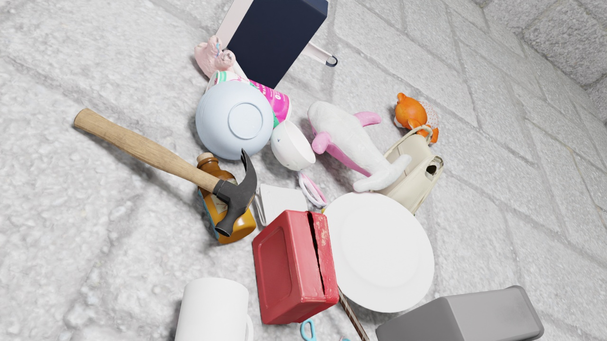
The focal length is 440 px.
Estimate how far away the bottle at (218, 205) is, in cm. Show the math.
Edge pixels: (201, 153), (240, 239)
Actual span ≈ 16.0 cm
Span in pixels = √((240 − 201)² + (239 − 153)²) = 94 px
Distance from the camera = focal length × actual span / span in pixels = 440 × 16.0 / 94 = 74.9 cm
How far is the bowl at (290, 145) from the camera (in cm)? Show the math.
Edge pixels: (279, 123), (305, 168)
Actual span ≈ 10.4 cm
Span in pixels = √((305 − 279)² + (168 − 123)²) = 52 px
Distance from the camera = focal length × actual span / span in pixels = 440 × 10.4 / 52 = 88.0 cm
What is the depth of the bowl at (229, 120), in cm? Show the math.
Edge pixels: (234, 80), (234, 160)
Actual span ≈ 14.7 cm
Span in pixels = 160 − 80 = 80 px
Distance from the camera = focal length × actual span / span in pixels = 440 × 14.7 / 80 = 80.8 cm
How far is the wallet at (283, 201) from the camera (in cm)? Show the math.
Edge pixels: (254, 203), (307, 203)
Actual span ≈ 9.9 cm
Span in pixels = 307 − 254 = 53 px
Distance from the camera = focal length × actual span / span in pixels = 440 × 9.9 / 53 = 82.2 cm
